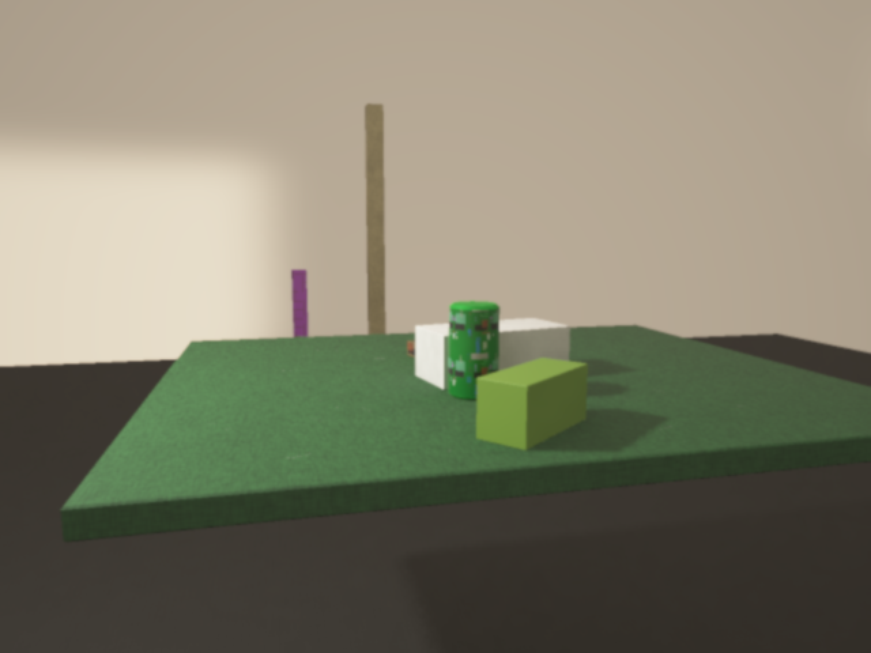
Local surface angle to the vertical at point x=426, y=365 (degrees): 0°
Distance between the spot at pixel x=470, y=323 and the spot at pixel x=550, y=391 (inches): 6.9 in
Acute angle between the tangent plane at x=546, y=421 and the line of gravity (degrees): 0°
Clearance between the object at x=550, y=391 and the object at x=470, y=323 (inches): 2.9 in
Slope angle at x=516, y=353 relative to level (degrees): 90°
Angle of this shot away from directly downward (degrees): 82°
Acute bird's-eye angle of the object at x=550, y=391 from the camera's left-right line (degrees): 52°
